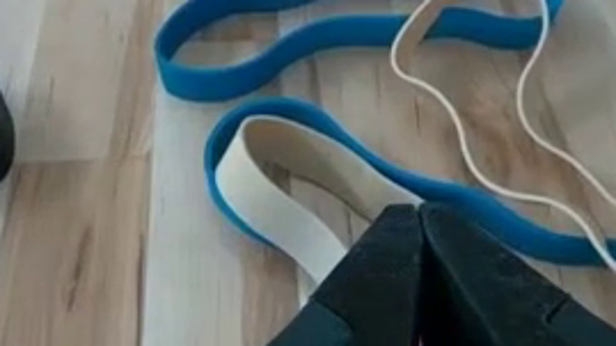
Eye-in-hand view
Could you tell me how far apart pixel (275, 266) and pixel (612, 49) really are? Going straight from pixel (275, 266) to pixel (612, 49) covers 154 mm.
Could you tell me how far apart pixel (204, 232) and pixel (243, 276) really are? Going straight from pixel (204, 232) to pixel (243, 276) covers 19 mm.
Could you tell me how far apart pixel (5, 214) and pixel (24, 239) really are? Going straight from pixel (5, 214) to pixel (24, 239) covers 12 mm.
